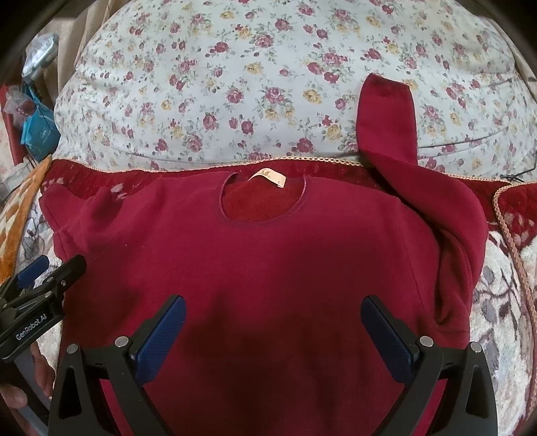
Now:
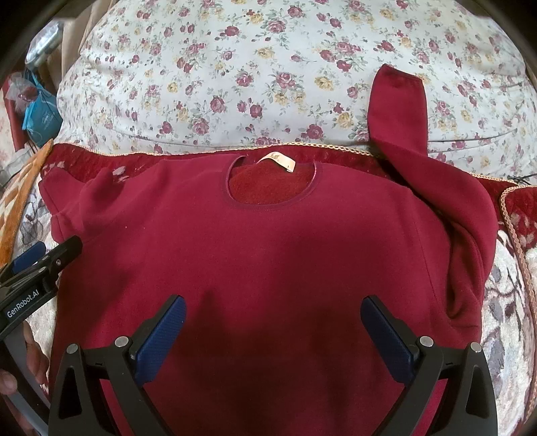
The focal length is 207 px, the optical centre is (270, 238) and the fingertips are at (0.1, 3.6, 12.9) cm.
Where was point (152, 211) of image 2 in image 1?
[151, 229]
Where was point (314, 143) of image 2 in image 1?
[305, 156]
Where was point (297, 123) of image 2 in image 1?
[287, 138]
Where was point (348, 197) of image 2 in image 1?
[336, 211]
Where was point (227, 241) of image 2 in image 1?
[221, 258]
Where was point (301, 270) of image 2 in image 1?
[292, 284]
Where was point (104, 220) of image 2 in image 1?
[105, 239]
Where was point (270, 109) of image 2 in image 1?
[260, 124]
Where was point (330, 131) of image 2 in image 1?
[320, 144]
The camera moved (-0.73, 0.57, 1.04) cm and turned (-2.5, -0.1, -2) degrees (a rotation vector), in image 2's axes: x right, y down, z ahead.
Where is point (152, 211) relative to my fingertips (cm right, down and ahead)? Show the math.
Match in image 1: (151, 229)
Lens distortion: too large to triangulate
Estimated depth ≈ 19.4 cm
Right of the camera ≈ -12.5 cm
Down from the camera ≈ -2.8 cm
From the fingertips = (right, down, depth) - fingertips = (-12.5, -2.8, 19.4) - (0.1, 3.6, 12.9) = (-12.6, -6.4, 6.5) cm
Between the fingers? no
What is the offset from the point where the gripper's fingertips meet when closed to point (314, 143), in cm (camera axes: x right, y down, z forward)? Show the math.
Match in image 1: (305, 156)
Lens distortion: small
Without the rotation = (305, 156) rotated by (2.5, 0.1, 2) degrees = (309, 147)
Disparity in x = 309 - 314 = -5 px, too small to triangulate
Estimated depth ≈ 28.3 cm
Right of the camera ≈ 6.7 cm
Down from the camera ≈ -14.3 cm
From the fingertips = (right, down, depth) - fingertips = (6.7, -14.3, 28.3) - (0.1, 3.6, 12.9) = (6.6, -17.9, 15.4) cm
Between the fingers? no
